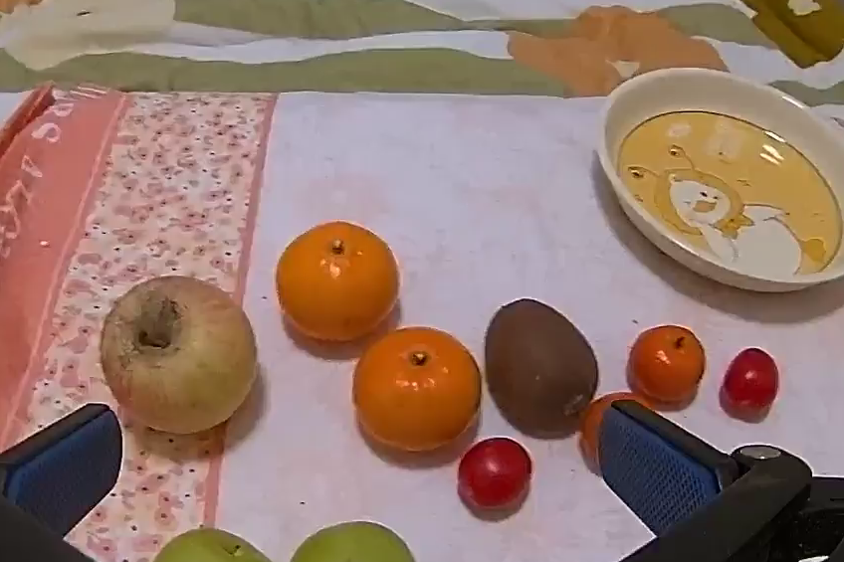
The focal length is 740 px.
**Reading the picture like a line of English text, which of the dull yellow-brown apple or the fuzzy brown kiwi would you reach last?
[A] the fuzzy brown kiwi [B] the dull yellow-brown apple**
[A] the fuzzy brown kiwi

**If a reach ended at the fuzzy brown kiwi instead of the dull yellow-brown apple, which way must the arm go to fix it, left or right?
[A] right [B] left**
[B] left

